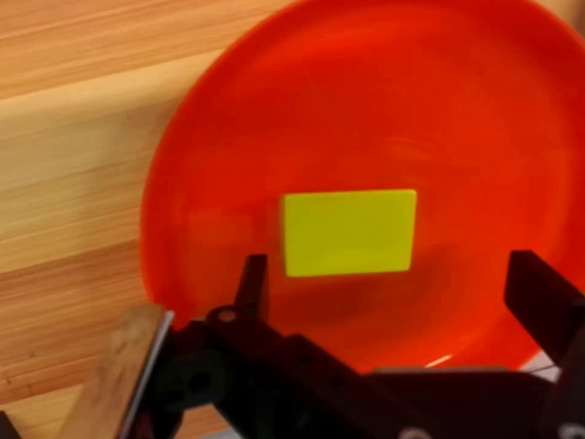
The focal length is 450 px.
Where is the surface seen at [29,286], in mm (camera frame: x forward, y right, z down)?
(189, -107, 28)

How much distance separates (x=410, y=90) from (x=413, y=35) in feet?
0.06

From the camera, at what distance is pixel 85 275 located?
0.622 ft

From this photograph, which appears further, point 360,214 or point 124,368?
point 360,214

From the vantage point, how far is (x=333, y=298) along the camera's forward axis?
7.76 inches

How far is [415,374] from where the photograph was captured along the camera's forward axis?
0.309 feet

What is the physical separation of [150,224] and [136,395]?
8.7cm

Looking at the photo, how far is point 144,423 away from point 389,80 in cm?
13.6

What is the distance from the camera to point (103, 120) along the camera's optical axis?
16.6cm

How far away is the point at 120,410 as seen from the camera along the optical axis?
0.274 ft

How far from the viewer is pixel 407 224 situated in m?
0.17

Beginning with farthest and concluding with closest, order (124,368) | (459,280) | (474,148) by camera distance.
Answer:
(459,280)
(474,148)
(124,368)

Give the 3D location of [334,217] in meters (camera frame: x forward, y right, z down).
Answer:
(0.165, 0.016, -0.001)

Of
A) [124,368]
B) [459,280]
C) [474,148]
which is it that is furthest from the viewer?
[459,280]

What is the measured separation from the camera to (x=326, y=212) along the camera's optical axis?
0.16m

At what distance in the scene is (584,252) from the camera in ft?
0.59

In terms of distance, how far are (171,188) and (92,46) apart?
54 millimetres

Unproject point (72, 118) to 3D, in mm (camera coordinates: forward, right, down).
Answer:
(165, -78, -36)

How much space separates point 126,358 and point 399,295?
0.431ft

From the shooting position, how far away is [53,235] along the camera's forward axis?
18.2 centimetres

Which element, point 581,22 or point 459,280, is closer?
point 581,22

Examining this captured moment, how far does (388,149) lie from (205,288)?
0.09 metres

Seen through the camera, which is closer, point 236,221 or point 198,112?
point 198,112
